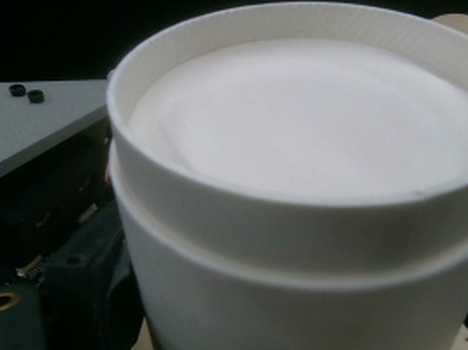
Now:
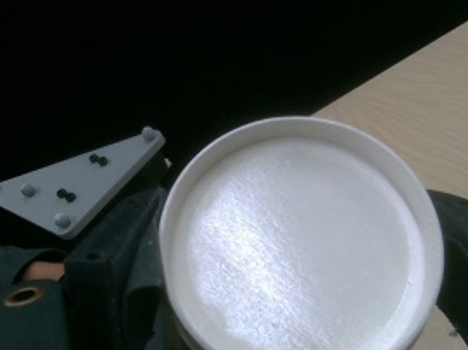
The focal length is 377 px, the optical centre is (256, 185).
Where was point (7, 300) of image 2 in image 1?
on the gripper
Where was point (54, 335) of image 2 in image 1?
on the gripper
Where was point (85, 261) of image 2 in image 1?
on the gripper
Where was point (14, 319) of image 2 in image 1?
on the gripper
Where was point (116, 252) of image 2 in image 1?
on the gripper
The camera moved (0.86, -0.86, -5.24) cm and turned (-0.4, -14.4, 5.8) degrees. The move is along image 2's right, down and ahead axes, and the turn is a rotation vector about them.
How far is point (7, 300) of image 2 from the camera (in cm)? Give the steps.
In image 1: it moves with the camera, so can't triangulate
Estimated depth ≈ 6.2 cm
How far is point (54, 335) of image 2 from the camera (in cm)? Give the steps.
In image 1: it moves with the camera, so can't triangulate
Estimated depth ≈ 5.4 cm
